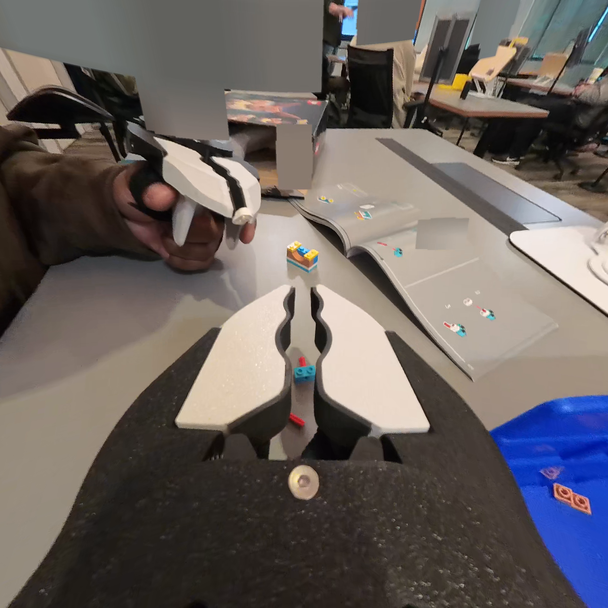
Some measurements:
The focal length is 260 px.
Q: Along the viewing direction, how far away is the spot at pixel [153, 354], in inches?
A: 8.1 in
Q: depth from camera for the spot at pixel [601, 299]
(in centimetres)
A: 27.3 cm
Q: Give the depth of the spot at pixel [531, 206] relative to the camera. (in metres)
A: 0.429 m
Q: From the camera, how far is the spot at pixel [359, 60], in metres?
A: 1.823 m
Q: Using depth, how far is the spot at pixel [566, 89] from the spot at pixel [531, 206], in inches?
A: 174.6 in
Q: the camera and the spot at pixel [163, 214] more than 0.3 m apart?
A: No
